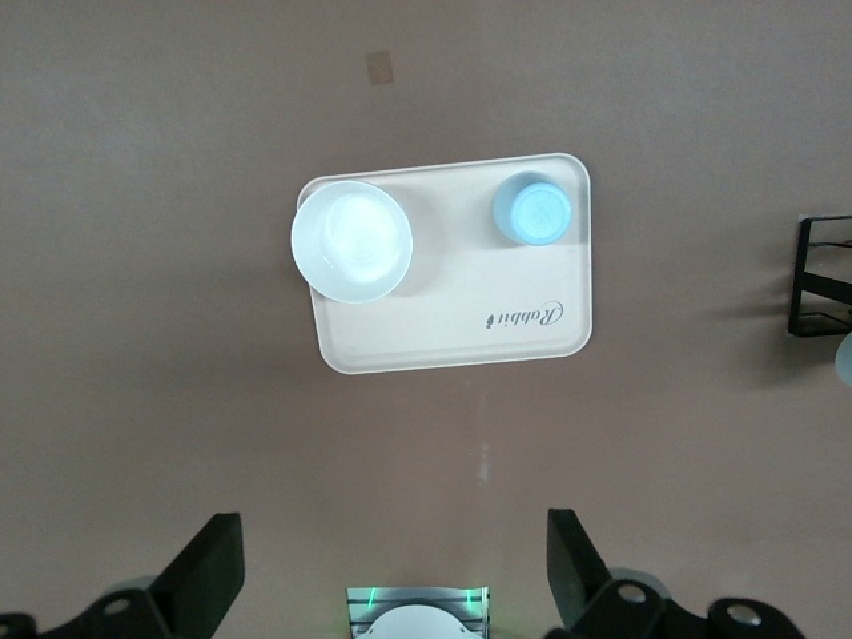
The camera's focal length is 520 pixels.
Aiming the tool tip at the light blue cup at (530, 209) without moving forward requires 10 centimeters to the right and 14 centimeters up.
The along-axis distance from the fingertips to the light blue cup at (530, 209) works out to 30 centimeters.
